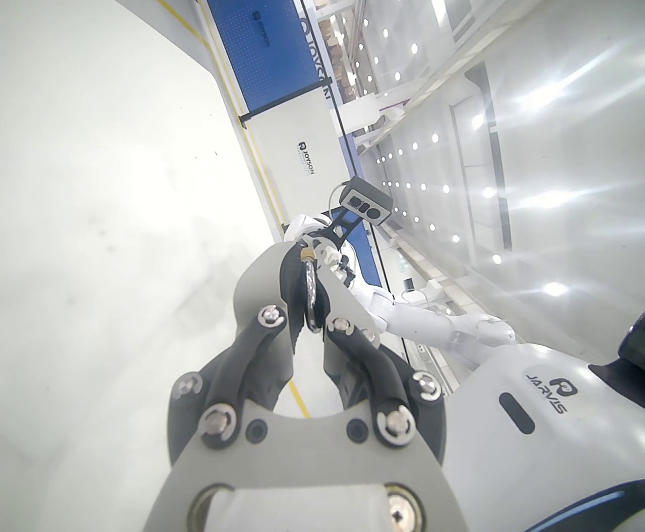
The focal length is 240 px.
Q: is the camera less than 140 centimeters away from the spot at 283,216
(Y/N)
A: N
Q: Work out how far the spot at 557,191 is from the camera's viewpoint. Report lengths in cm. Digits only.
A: 369.7
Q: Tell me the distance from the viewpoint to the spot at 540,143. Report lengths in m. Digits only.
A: 3.726
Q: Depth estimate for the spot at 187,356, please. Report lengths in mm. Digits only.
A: 304
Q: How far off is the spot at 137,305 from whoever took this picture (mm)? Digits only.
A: 253
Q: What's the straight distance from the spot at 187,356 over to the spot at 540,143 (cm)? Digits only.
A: 564.9
